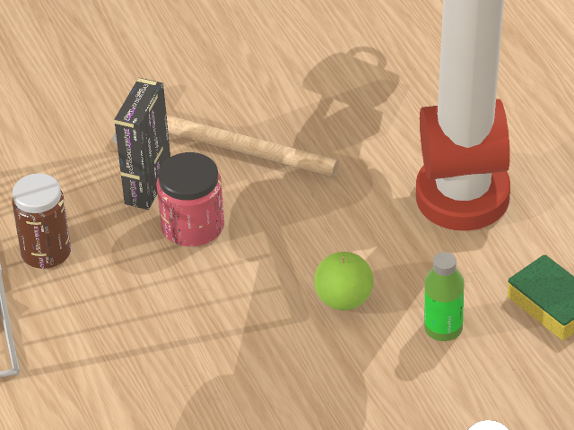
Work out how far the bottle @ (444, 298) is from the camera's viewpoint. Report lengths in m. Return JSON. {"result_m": 3.10}
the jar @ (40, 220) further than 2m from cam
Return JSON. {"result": true}
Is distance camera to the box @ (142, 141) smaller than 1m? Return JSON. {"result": false}
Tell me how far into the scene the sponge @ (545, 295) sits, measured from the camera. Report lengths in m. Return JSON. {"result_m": 3.17}
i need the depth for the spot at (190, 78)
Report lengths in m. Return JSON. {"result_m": 3.54}
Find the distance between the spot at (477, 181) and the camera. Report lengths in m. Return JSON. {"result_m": 3.27}
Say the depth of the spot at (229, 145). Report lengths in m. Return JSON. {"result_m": 3.41}
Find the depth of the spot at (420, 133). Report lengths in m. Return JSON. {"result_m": 3.31}
